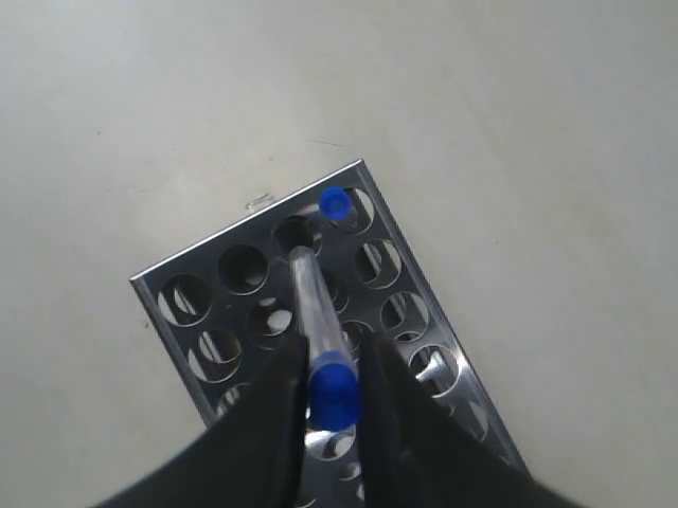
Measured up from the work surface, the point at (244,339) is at 9 cm.
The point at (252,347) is 8 cm above the work surface.
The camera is 30 cm above the work surface.
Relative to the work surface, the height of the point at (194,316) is 8 cm.
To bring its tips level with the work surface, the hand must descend 18 cm.
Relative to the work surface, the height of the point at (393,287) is 9 cm.
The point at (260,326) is 8 cm above the work surface.
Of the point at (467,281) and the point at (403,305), the point at (467,281) is lower.
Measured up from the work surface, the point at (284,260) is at 9 cm.
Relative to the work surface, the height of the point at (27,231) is 0 cm.
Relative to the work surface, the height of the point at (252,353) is 8 cm.
